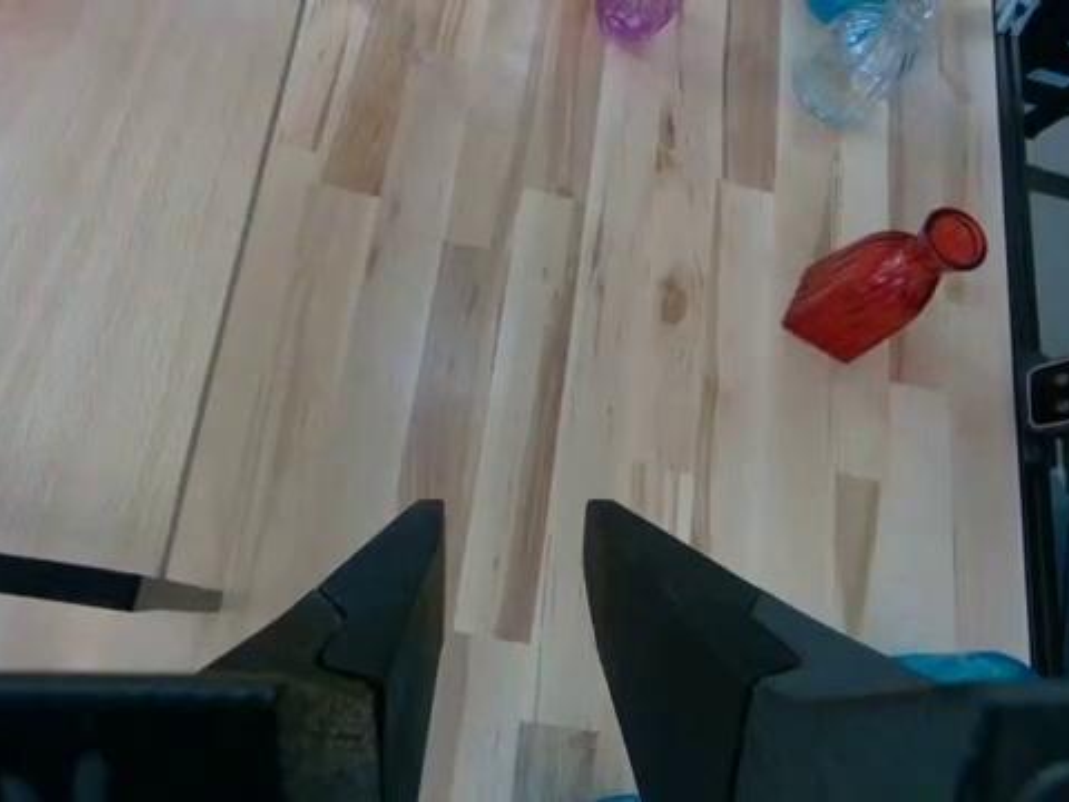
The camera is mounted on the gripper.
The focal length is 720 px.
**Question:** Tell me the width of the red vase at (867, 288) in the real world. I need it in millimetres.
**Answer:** Approximately 55 mm.

